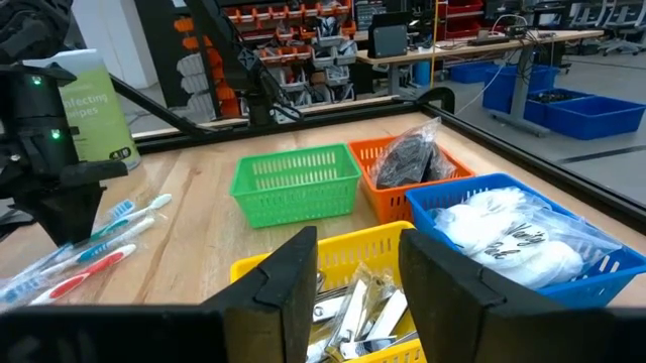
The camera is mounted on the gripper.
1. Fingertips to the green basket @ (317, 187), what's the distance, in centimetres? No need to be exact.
~27 cm
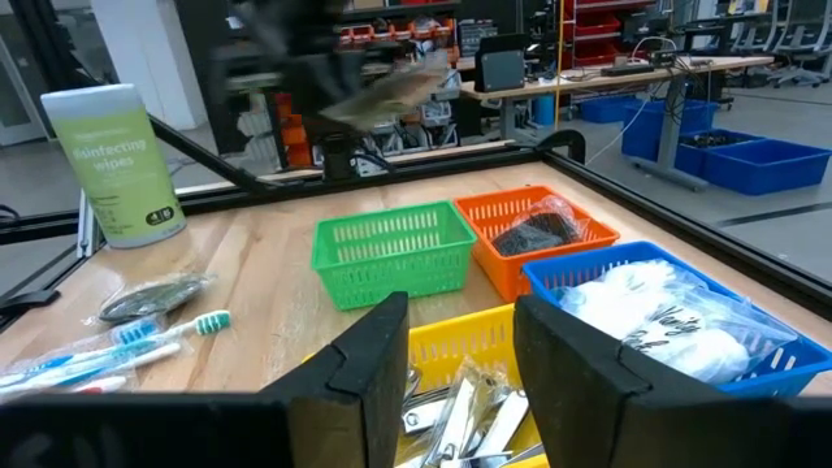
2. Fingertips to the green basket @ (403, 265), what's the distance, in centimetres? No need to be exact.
~28 cm
